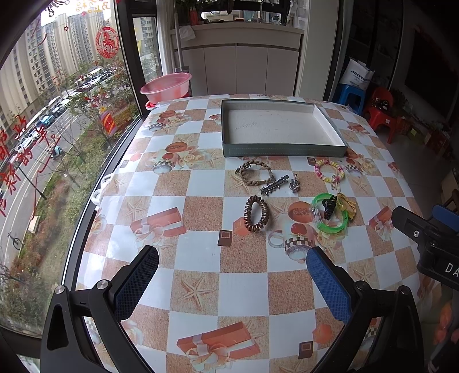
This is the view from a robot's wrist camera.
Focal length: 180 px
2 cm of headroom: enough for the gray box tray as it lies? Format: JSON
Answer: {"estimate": false}
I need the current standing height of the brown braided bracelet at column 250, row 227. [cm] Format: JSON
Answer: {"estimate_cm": 1.9}
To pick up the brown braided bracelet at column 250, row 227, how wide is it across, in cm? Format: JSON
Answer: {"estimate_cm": 3.8}
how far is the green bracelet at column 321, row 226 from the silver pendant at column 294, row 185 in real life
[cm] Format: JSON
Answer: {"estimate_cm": 9.2}
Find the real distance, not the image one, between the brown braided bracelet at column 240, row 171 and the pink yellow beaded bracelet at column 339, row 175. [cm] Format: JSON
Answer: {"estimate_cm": 21.1}
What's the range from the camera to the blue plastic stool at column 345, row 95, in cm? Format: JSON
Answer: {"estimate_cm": 130.5}
